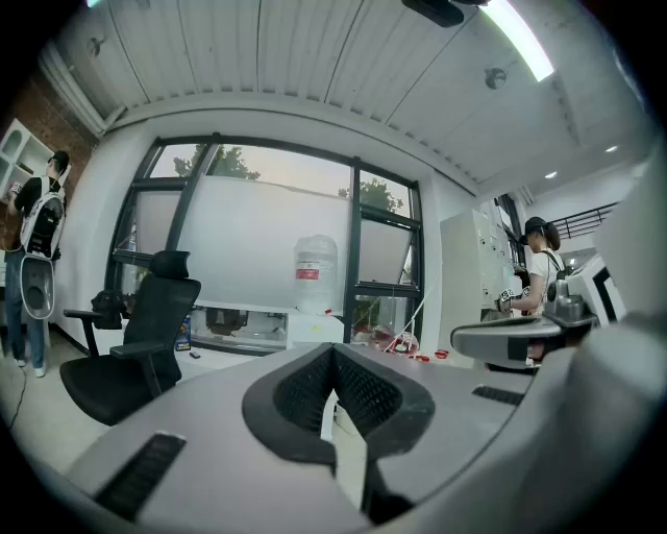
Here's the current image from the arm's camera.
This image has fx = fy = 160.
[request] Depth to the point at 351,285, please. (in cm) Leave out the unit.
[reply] 148.8
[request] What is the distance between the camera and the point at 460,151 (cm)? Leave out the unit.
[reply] 152.1
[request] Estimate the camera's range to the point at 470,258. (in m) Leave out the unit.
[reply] 1.202
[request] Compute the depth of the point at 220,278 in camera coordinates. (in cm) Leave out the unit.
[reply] 124.7
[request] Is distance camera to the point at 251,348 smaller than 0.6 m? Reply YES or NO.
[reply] NO
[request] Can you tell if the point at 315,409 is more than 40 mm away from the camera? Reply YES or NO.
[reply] YES
